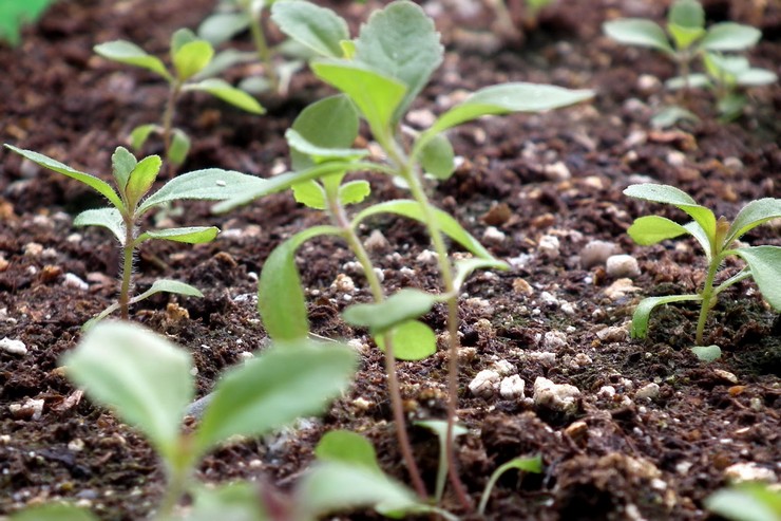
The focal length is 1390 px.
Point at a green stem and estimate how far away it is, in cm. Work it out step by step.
Position in the image: (387, 341)
Edge pixels: (337, 196), (423, 500)
Apparent size = sqrt((423 - 337)**2 + (500 - 196)**2) = 316 px
True size ~ 3.0 cm
Depth = focal length * true size / apparent size = 1390 * 3.0 / 316 = 13.2 cm
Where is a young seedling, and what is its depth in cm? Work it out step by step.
Position in the image: (178, 84)
Edge pixels: (128, 41), (252, 113)
Apparent size = sqrt((252 - 128)**2 + (113 - 41)**2) = 143 px
True size ~ 2.1 cm
Depth = focal length * true size / apparent size = 1390 * 2.1 / 143 = 20.4 cm
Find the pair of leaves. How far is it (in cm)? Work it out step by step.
Position in the image: (234, 398)
Edge pixels: (68, 373), (340, 392)
Apparent size = sqrt((340 - 68)**2 + (392 - 373)**2) = 273 px
True size ~ 2.2 cm
Depth = focal length * true size / apparent size = 1390 * 2.2 / 273 = 11.2 cm
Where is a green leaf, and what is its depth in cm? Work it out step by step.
Position in the image: (505, 104)
Edge pixels: (418, 140), (591, 91)
Apparent size = sqrt((591 - 418)**2 + (140 - 91)**2) = 180 px
True size ~ 1.6 cm
Depth = focal length * true size / apparent size = 1390 * 1.6 / 180 = 12.4 cm
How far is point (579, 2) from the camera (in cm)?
27.9
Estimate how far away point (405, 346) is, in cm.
13.8
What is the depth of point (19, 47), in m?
0.265
